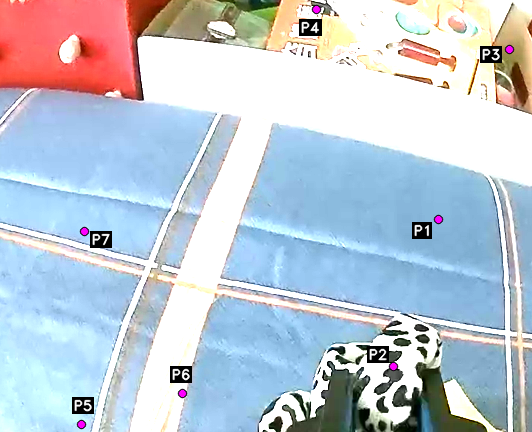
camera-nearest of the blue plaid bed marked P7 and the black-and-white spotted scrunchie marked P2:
the black-and-white spotted scrunchie
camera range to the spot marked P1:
12.6 inches
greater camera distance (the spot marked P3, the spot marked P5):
the spot marked P3
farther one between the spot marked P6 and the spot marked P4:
the spot marked P4
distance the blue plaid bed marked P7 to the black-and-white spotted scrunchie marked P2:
9.7 inches
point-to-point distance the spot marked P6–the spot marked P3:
22.8 inches
